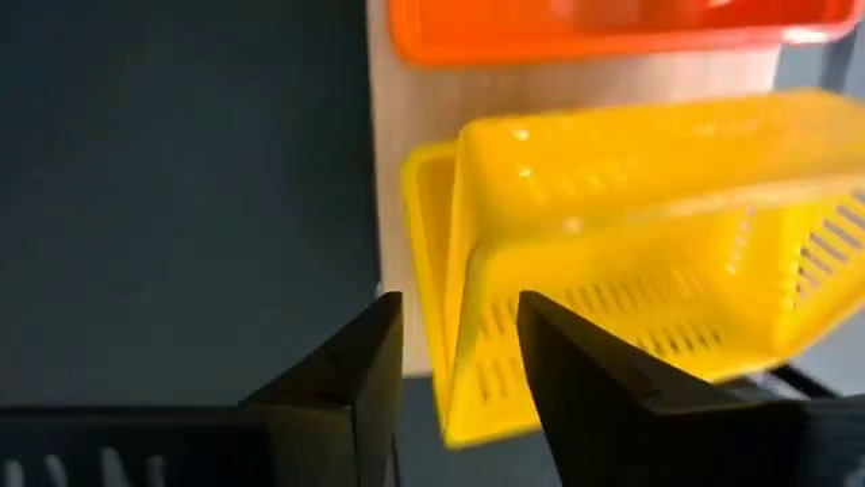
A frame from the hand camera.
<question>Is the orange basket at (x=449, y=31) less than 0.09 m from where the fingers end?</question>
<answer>No</answer>
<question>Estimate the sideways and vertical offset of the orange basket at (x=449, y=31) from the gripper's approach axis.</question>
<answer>Left 0.002 m; up 0.076 m</answer>
